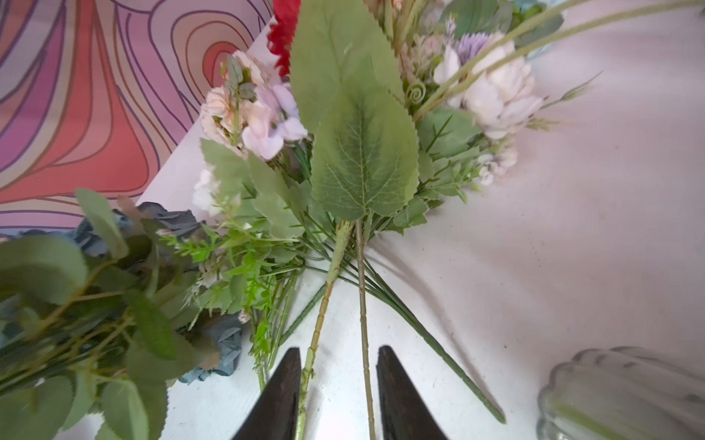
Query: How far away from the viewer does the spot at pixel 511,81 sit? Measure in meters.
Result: approx. 0.140 m
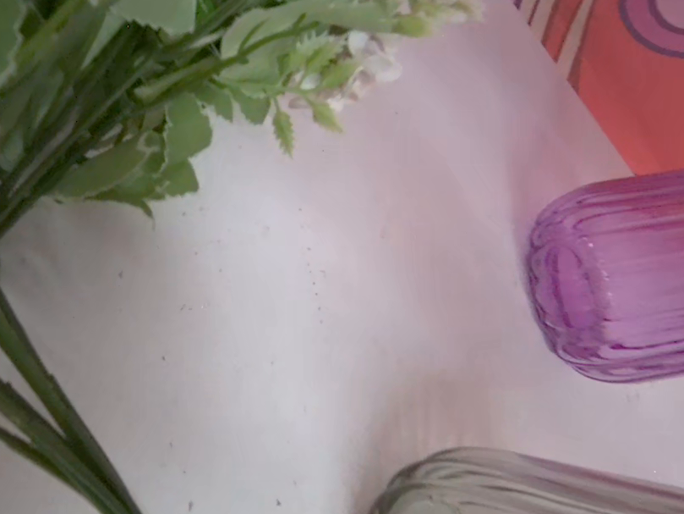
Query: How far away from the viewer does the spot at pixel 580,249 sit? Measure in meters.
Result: approx. 0.347 m
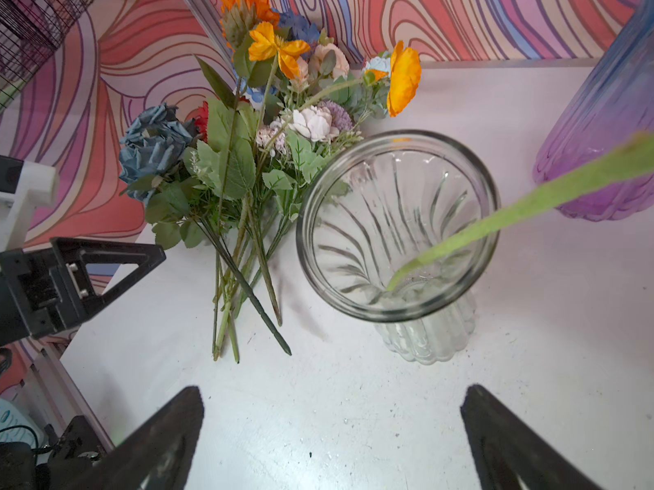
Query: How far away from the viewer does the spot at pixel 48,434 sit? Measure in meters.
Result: approx. 0.442 m
